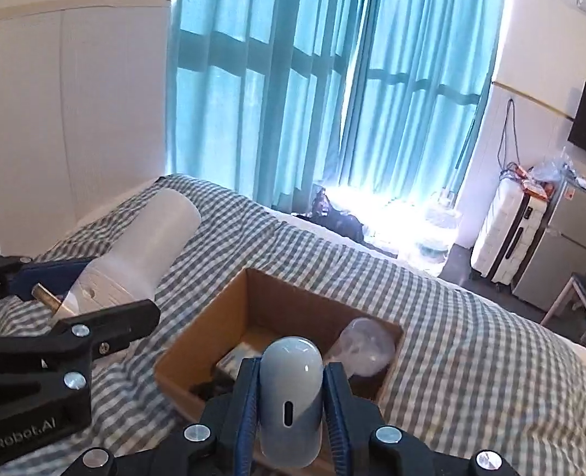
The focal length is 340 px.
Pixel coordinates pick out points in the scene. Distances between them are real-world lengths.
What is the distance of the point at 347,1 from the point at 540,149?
4.857 ft

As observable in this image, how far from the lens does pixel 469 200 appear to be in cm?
205.5

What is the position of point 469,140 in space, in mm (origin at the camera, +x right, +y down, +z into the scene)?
(1159, -681, 1958)

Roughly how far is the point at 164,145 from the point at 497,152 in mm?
1923

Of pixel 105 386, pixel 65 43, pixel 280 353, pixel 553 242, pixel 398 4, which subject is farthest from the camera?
pixel 398 4

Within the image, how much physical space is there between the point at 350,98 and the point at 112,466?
7.901 feet

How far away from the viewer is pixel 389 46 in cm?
196.1

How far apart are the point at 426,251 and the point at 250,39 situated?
4.335ft

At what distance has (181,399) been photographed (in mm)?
291

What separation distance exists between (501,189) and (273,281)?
5.993 feet

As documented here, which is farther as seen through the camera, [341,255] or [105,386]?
[341,255]

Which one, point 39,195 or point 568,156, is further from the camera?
point 568,156

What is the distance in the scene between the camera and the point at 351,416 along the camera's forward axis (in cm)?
8.0

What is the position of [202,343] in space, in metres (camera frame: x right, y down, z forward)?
(-0.107, 0.123, 0.376)

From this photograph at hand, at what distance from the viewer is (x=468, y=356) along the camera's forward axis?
0.398 m

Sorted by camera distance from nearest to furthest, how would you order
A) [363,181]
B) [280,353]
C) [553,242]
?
[280,353], [553,242], [363,181]

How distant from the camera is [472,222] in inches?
82.31

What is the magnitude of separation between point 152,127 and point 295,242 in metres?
0.567

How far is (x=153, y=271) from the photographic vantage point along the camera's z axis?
0.156m

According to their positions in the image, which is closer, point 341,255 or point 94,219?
point 341,255

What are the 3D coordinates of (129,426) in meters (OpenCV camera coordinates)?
(-0.193, 0.212, 0.313)

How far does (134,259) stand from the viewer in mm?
149

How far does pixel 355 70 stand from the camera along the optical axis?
2086 millimetres
